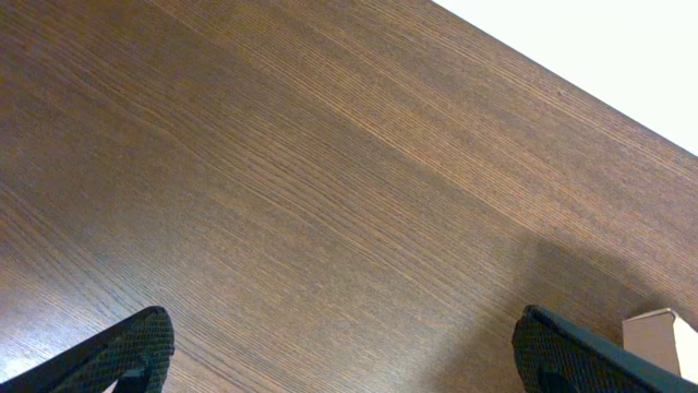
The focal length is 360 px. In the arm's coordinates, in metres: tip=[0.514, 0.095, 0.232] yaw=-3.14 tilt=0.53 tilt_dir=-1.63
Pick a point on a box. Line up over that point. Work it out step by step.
Box: at (660, 337)
Going straight down, the gripper lands at: (340, 250)
Error right in the image: about 0.286 m
Error up in the image: about -0.071 m
Image right, in the arm's axes = (cos(yaw), sin(yaw)) = (cos(-3.14), sin(-3.14)) = (-1.000, -0.002)
Image up, in the arm's axes = (-sin(yaw), cos(yaw)) = (0.002, -1.000)
Move = error right * image right + error up * image up = 0.286 * (-1.000, -0.002) + (-0.071) * (0.002, -1.000) = (-0.286, 0.070) m
Target = tip + move = (0.514, 0.095) + (-0.286, 0.070) = (0.228, 0.165) m
Distance to move = sqrt((-0.286)^2 + 0.070^2) = 0.294 m
Lined up before the move (within 0.02 m)? 0.294 >= 0.02, so no
